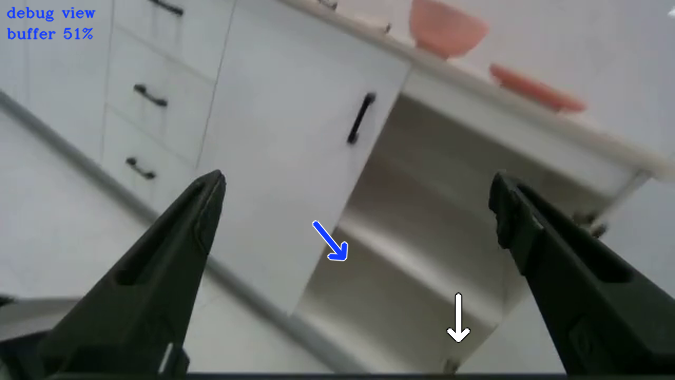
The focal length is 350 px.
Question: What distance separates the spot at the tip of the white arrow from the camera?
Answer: It's roughly 0.816m from the lens.

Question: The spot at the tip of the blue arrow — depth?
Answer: Roughly 1.028m from the viewpoint.

